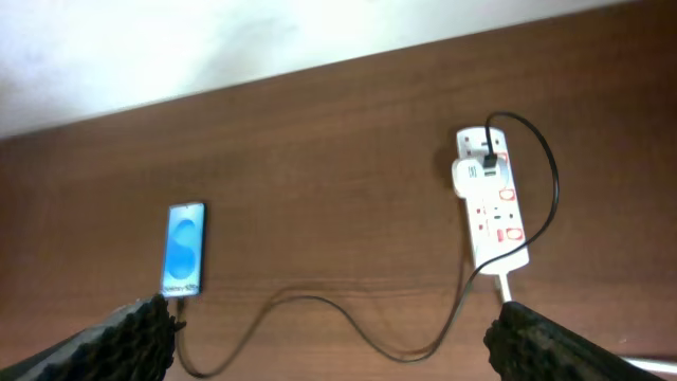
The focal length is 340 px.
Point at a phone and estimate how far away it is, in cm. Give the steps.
Pixel: (182, 273)
Opposite edges: (180, 295), (185, 204)
Size in the image = √((185 − 180)² + (295 − 204)²) = 91 px
Physical size ≈ 15.5 cm
Depth = focal length × physical size ÷ size in the image = 340 × 15.5 ÷ 91 = 57.9 cm
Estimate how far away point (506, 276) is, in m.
0.45
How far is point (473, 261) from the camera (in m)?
0.47
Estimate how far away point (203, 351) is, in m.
0.53
